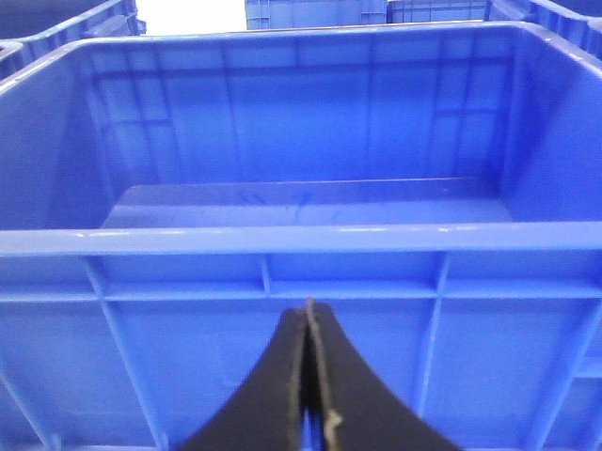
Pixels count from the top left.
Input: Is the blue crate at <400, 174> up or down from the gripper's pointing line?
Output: down
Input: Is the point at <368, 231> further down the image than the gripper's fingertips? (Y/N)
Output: N
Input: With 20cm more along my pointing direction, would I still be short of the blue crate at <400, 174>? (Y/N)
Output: Y
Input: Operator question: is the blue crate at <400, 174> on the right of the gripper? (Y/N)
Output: Y
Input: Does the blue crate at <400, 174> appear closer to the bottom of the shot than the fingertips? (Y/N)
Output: N
